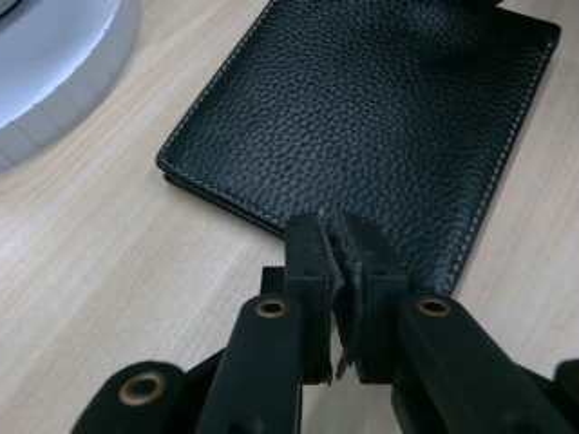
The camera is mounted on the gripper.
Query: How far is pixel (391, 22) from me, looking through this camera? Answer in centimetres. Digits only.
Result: 14.5
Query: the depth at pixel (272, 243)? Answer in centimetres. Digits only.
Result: 12.4
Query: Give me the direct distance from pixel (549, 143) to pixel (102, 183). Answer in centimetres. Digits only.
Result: 15.6
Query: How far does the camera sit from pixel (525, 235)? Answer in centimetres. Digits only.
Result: 11.9
